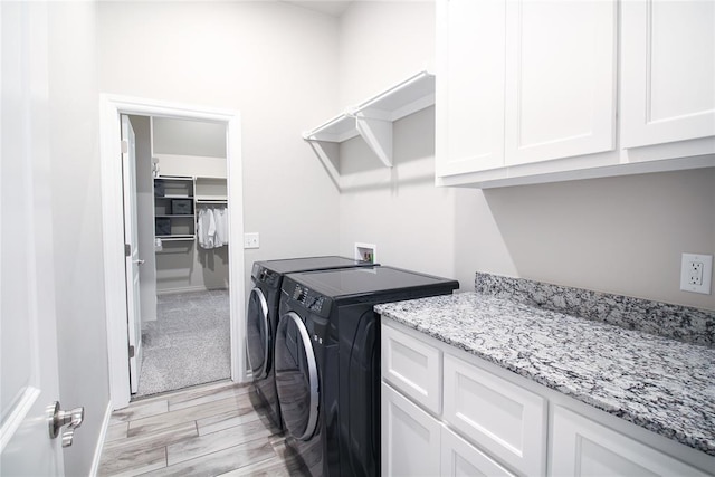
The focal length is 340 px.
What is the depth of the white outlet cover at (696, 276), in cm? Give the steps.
Edge pixels: (696, 253), (696, 293)
Actual size ≈ 11.1 cm
Size in pixels = 293 - 253 = 40 px
Depth = focal length · actual size / size in pixels = 340 · 11.1 / 40 = 94.3 cm
